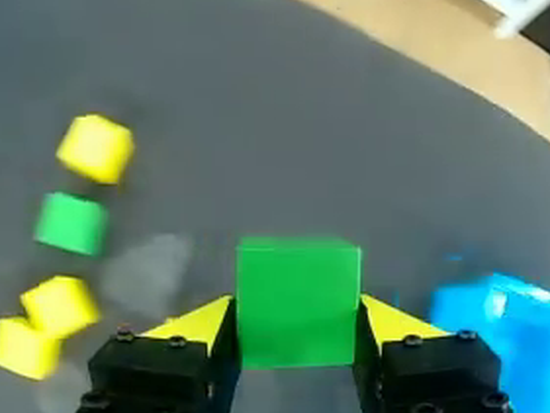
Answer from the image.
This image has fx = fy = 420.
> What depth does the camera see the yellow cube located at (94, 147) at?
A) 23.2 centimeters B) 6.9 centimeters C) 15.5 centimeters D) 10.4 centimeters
A
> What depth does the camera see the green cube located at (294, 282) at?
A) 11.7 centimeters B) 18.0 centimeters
A
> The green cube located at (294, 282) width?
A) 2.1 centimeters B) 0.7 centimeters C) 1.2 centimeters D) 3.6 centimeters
D
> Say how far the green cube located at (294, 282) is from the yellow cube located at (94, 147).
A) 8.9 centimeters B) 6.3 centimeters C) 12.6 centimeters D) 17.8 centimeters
D
